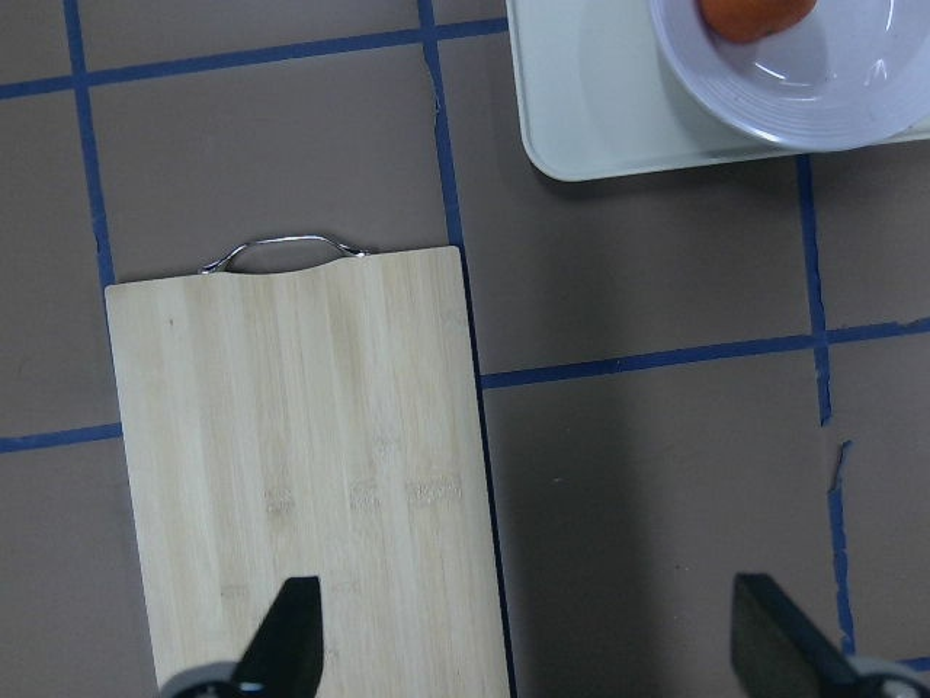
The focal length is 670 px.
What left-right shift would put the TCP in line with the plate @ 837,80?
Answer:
Right 24 centimeters
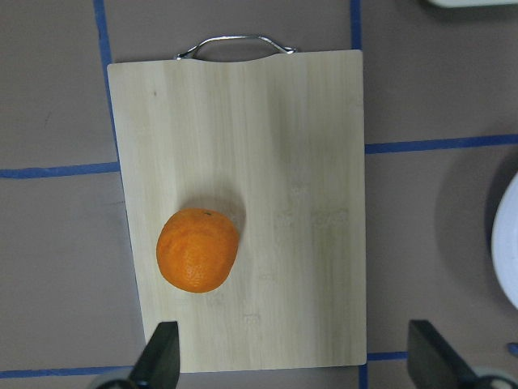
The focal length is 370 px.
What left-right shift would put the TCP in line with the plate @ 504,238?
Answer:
Right 21 centimeters
